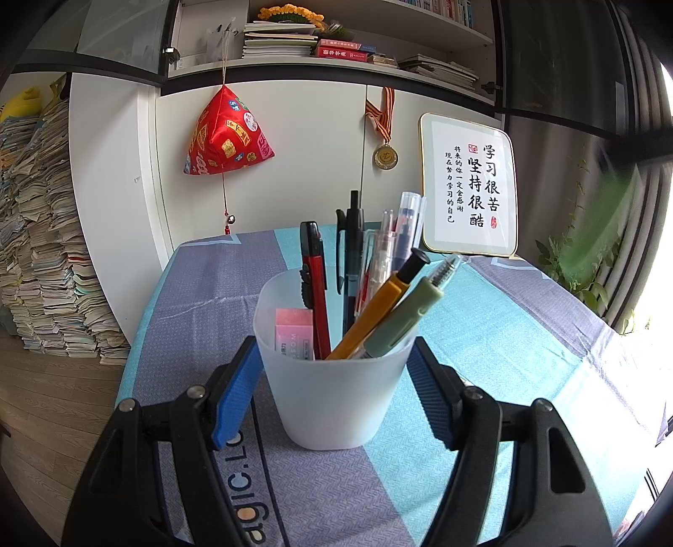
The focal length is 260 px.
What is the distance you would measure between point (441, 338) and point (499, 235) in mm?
272

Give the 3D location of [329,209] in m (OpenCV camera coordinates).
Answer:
(-0.024, -0.173, 0.669)

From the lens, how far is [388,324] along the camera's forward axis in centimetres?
10.1

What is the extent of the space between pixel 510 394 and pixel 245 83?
2.312 ft

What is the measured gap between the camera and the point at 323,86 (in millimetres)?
498

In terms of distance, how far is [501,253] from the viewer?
38.6 centimetres

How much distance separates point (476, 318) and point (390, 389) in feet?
0.63

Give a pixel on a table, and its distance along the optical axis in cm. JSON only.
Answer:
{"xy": [496, 337], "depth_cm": 22.7}

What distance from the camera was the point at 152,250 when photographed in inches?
20.18

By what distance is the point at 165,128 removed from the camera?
0.43 m

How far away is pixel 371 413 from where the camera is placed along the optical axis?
0.11 meters

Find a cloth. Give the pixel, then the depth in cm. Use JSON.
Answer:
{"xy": [219, 278], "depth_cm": 29.6}

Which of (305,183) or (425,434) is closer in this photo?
(425,434)

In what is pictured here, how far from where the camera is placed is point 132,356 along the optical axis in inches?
6.82

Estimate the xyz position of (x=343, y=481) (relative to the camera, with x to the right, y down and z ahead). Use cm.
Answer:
(0.3, 12.2, 11.6)

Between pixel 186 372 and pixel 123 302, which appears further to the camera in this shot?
pixel 123 302

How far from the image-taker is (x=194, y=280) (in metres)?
0.29

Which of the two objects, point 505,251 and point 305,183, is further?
point 305,183

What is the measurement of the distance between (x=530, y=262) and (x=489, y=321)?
2.293ft
